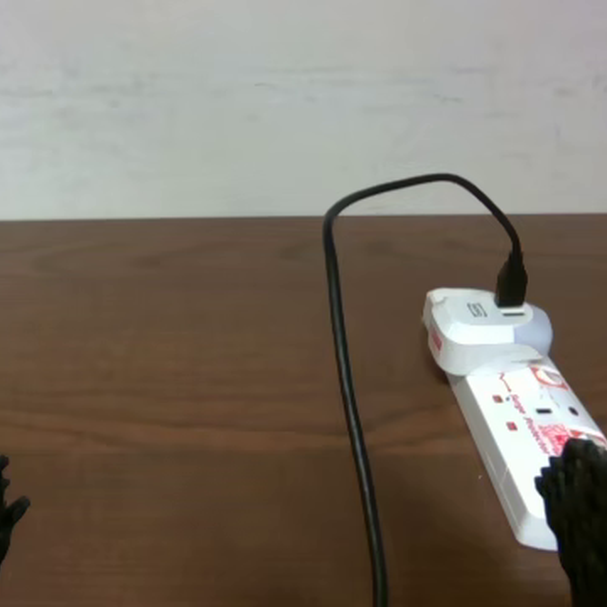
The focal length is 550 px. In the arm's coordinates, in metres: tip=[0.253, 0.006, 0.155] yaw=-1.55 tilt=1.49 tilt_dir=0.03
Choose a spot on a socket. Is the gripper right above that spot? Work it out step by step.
Socket: pixel (520, 427)
Spot straight below the gripper: below the image
Offset right in the image ≈ 0.133 m
Offset up in the image ≈ 0.160 m
Image right, in the arm's axes = (cos(yaw), sin(yaw)) = (cos(-1.55), sin(-1.55)) = (0.021, -1.000)
Image up, in the arm's axes = (-sin(yaw), cos(yaw)) = (1.000, 0.021)
Move = offset right × image right + offset up × image up = 0.133 × (0.021, -1.000) + 0.160 × (1.000, 0.021) = (0.163, -0.130) m
Goal = tip + move = (0.253, 0.006) + (0.163, -0.130) = (0.416, -0.124) m
Distance to move = √(0.163² + (-0.130)²) = 0.208 m
Lined up (within 0.02 m)? 0.208 ≥ 0.02, so no
